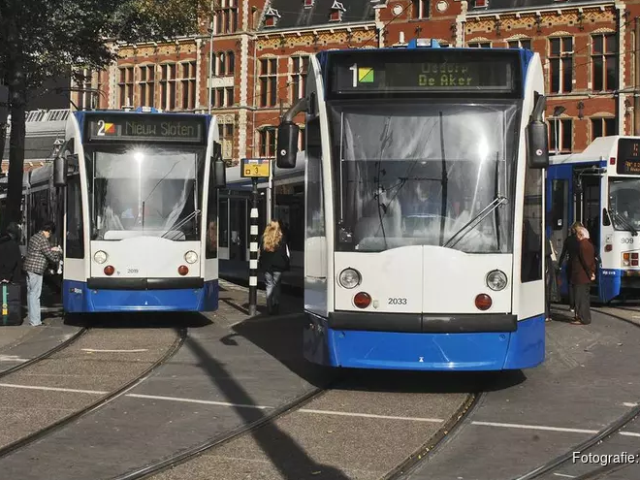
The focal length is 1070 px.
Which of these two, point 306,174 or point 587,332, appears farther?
point 587,332

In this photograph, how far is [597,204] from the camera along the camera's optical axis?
1910 centimetres

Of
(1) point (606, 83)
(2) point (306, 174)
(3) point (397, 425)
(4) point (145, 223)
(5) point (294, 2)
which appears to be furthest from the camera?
(5) point (294, 2)

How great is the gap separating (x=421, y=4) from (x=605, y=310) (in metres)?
37.3

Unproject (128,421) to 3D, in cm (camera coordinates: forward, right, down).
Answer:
(816, -147, 139)

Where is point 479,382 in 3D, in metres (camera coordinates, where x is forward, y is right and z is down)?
(10.33, 1.54, 1.38)

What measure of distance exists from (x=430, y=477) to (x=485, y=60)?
14.1 feet

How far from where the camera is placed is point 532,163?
9088mm

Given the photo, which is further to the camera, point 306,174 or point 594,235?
point 594,235

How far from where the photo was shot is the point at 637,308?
19.1 meters

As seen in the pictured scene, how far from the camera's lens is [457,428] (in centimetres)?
797

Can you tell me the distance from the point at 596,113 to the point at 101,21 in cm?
3500

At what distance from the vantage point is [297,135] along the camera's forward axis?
379 inches

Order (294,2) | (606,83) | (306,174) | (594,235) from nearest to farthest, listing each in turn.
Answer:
(306,174), (594,235), (606,83), (294,2)

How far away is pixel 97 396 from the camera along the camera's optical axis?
934 centimetres

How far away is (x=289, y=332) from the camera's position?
585 inches

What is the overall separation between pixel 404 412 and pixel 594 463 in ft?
7.02

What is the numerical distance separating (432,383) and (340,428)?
255 centimetres

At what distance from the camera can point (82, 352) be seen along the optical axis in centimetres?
1255

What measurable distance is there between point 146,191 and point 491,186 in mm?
6739

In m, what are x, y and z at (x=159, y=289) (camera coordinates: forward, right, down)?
(14.60, -2.20, 0.68)

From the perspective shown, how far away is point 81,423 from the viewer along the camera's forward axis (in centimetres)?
808

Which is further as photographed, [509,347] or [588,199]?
[588,199]
